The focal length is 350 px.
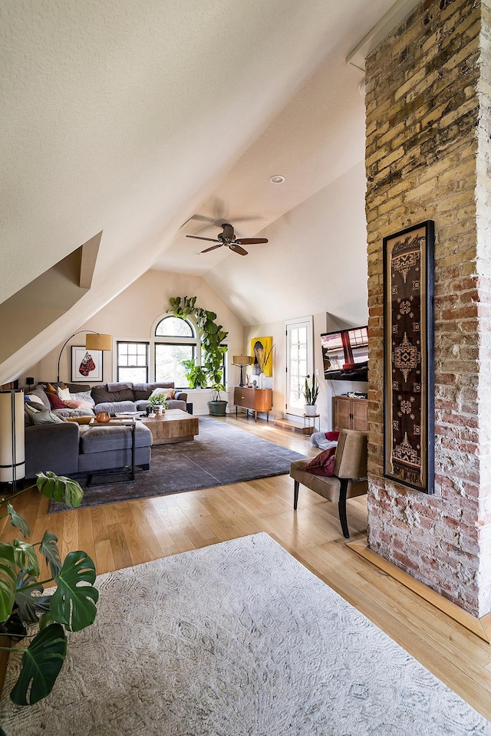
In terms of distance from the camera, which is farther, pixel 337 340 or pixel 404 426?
pixel 337 340

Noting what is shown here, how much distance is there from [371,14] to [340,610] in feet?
11.5

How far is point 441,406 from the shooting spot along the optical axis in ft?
6.52

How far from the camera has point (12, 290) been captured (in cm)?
130

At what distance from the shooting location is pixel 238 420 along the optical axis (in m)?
8.30

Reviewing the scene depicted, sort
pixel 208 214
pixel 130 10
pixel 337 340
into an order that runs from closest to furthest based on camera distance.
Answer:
pixel 130 10 → pixel 208 214 → pixel 337 340

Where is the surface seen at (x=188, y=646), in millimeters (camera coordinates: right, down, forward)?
(-279, 1362, 1704)

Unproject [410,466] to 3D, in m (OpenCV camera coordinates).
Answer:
(1.01, 0.61, 2.14)

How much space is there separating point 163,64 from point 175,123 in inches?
15.6

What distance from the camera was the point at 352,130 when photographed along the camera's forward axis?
3268 millimetres

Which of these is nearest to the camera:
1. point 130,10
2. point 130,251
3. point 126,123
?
point 130,10

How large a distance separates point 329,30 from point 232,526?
3407 millimetres

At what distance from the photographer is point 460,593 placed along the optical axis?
1911 millimetres

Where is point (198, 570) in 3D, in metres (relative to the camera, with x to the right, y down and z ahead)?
(-0.31, 1.35, 2.31)

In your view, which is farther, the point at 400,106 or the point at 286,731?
the point at 400,106

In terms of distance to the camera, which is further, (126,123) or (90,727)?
(90,727)

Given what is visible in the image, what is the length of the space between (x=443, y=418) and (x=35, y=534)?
308 centimetres

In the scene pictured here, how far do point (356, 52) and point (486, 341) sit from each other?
2.14 m

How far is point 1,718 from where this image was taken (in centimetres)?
136

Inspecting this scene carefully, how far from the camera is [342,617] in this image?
187 centimetres

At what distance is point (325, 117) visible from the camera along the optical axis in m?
3.04

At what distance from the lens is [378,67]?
7.77 feet

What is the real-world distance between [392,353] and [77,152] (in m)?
2.03
